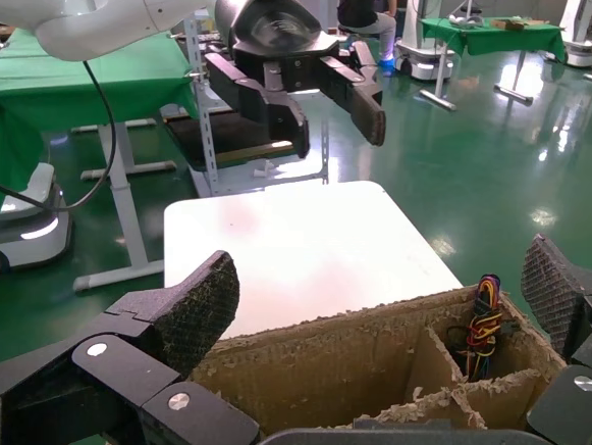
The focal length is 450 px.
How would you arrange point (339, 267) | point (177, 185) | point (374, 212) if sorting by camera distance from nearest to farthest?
point (339, 267), point (374, 212), point (177, 185)

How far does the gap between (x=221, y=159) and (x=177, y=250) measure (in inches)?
36.77

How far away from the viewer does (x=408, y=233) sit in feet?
3.559

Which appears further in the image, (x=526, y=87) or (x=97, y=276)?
(x=526, y=87)

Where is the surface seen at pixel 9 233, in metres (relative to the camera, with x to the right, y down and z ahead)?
(-1.124, 0.042, 1.893)

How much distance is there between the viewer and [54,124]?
1463mm

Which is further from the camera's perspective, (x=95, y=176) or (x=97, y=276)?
(x=95, y=176)

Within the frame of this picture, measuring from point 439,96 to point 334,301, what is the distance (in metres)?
3.636

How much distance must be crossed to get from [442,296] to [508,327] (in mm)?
77

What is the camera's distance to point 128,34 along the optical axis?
0.587 meters

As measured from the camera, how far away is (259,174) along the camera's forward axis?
1.854 m

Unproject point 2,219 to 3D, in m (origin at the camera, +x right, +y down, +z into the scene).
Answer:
(-1.129, -0.010, 1.857)

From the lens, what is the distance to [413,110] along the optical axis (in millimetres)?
3836

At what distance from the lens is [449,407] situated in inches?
15.76

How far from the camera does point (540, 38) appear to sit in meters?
3.575

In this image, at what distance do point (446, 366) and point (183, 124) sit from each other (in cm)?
201.3

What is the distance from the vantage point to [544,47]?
3634 mm
